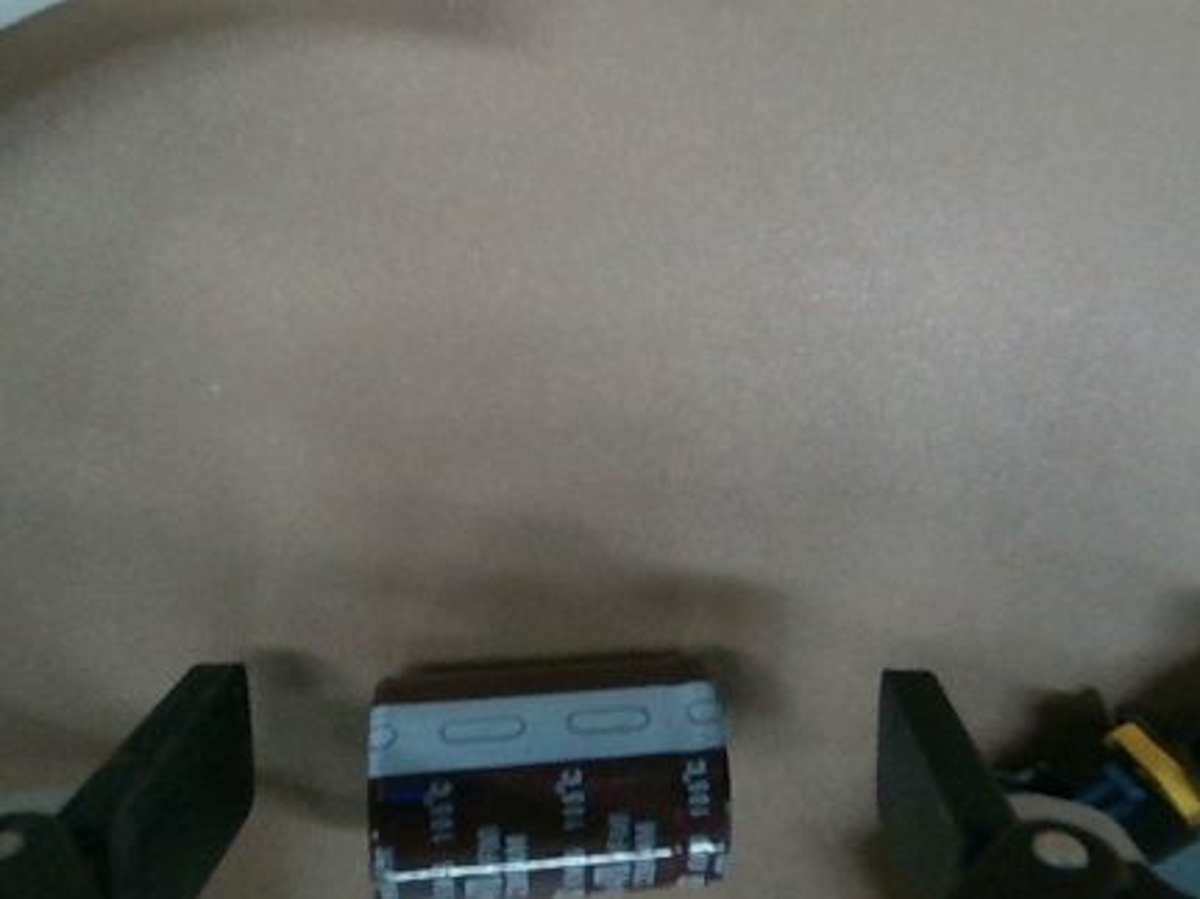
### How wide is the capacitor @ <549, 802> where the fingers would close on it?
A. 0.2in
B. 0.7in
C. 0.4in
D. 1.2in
D.

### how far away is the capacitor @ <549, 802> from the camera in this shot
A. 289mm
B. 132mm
B.

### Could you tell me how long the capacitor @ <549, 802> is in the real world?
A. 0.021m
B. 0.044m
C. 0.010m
B.

